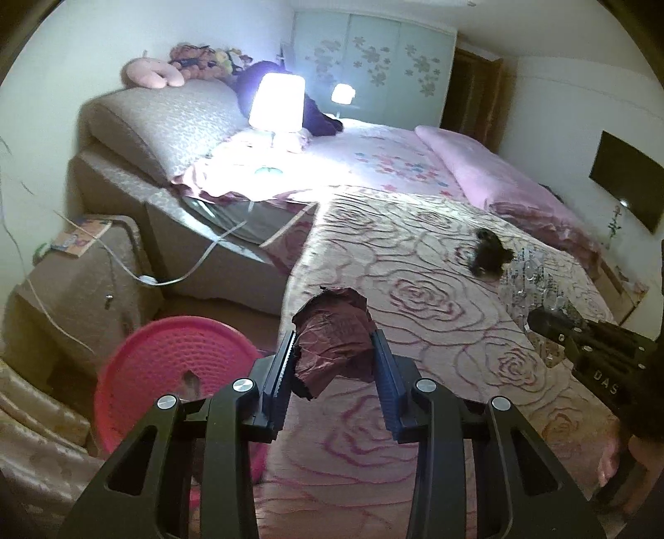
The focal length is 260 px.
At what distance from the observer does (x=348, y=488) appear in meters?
0.116

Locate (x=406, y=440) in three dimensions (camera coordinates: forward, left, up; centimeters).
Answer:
(6.2, -2.2, -4.8)

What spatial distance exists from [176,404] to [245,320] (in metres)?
0.900

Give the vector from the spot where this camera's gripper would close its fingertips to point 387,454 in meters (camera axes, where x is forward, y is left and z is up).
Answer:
(0.004, -0.036, -0.081)

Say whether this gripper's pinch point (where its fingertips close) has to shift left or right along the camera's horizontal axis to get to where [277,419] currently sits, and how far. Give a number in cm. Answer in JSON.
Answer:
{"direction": "left", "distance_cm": 1.7}

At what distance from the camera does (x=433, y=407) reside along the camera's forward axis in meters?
0.063

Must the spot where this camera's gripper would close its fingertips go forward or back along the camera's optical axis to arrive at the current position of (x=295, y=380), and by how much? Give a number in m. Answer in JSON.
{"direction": "back", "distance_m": 0.034}

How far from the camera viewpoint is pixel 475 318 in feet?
0.769

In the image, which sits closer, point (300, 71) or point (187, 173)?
point (187, 173)

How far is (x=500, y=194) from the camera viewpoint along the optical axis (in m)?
0.722

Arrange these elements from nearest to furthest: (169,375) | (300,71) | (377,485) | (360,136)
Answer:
1. (377,485)
2. (169,375)
3. (360,136)
4. (300,71)

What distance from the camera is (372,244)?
30.1 cm

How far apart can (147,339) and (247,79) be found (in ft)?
5.003

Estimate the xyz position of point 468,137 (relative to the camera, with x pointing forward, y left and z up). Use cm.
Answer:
(179.8, -120.9, 122.8)

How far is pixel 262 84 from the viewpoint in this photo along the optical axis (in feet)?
1.897

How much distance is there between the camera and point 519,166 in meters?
2.437

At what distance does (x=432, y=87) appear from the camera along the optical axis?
2619mm

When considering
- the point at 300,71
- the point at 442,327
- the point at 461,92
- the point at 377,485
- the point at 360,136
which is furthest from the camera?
the point at 461,92

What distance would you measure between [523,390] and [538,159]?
3.276m

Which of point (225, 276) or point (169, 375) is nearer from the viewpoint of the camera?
point (169, 375)

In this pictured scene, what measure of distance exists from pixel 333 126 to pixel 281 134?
494 millimetres

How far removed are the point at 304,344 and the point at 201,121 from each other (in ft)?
3.825

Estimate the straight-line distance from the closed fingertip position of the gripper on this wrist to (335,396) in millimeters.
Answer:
58

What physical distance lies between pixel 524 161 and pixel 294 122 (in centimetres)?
318.2

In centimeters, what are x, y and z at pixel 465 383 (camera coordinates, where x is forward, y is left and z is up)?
(17.9, -11.0, -8.8)

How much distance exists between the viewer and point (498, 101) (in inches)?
97.79
